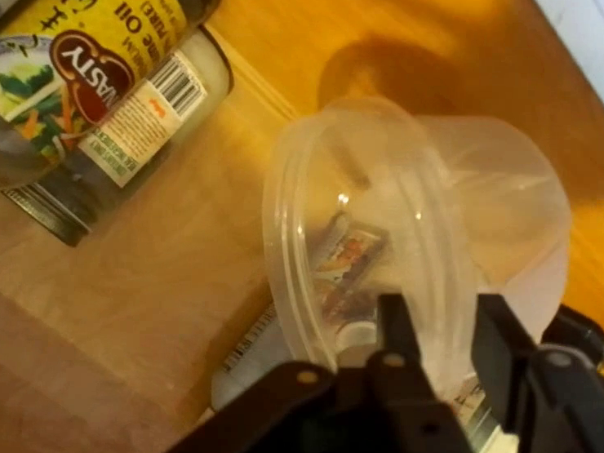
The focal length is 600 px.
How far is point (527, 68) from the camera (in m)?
0.20
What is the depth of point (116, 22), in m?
0.25
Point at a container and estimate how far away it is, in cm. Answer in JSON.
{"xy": [113, 161], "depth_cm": 31.6}
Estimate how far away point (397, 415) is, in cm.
10.0
